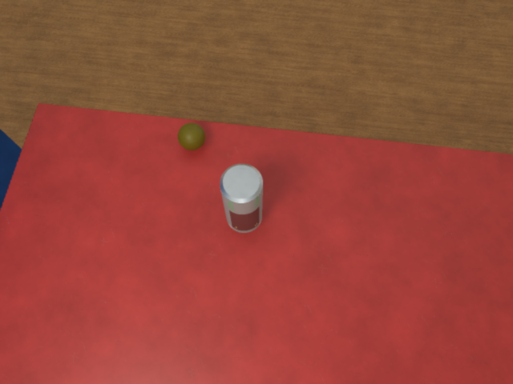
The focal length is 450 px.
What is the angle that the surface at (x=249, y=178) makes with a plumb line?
90 degrees.
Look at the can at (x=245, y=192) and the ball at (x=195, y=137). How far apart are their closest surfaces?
10.1cm.
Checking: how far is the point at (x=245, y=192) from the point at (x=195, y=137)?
17.8cm.
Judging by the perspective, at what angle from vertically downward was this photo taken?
22 degrees.
